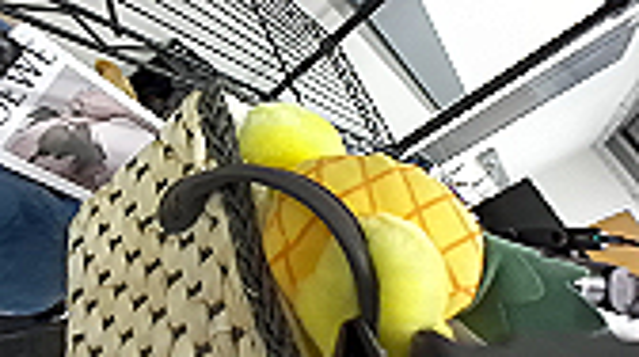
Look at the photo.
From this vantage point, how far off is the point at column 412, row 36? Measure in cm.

~64.2 centimetres

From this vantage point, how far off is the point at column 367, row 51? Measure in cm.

~65.0 centimetres

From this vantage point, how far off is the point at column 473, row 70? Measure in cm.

~83.3 centimetres

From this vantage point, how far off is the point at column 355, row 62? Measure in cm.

~65.6 centimetres

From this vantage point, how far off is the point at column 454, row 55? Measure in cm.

~74.8 centimetres

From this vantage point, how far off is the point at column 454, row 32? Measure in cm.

~67.2 centimetres

